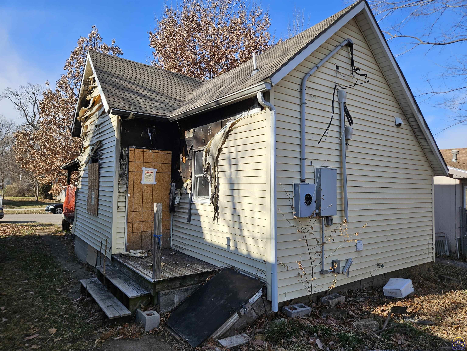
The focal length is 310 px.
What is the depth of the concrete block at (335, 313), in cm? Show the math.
Edge pixels: (321, 312), (347, 314)
True size ≈ 36.4 cm
Size in pixels = sqrt((347 - 321)^2 + (314 - 312)^2) = 26 px
Distance = focal length * true size / size in pixels = 310 * 36.4 / 26 = 434.0 cm
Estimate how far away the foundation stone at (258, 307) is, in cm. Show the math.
Edge pixels: (255, 301), (264, 313)
True size ≈ 20.9 cm
Size in pixels = sqrt((264 - 255)^2 + (313 - 301)^2) = 15 px
Distance = focal length * true size / size in pixels = 310 * 20.9 / 15 = 431.9 cm
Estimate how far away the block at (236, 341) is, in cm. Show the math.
Edge pixels: (221, 344), (249, 336)
True size ≈ 36.8 cm
Size in pixels = sqrt((249 - 221)^2 + (344 - 336)^2) = 29 px
Distance = focal length * true size / size in pixels = 310 * 36.8 / 29 = 393.4 cm
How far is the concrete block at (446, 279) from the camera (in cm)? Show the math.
Edge pixels: (437, 276), (457, 282)
True size ≈ 42.9 cm
Size in pixels = sqrt((457 - 437)^2 + (282 - 276)^2) = 21 px
Distance = focal length * true size / size in pixels = 310 * 42.9 / 21 = 633.3 cm
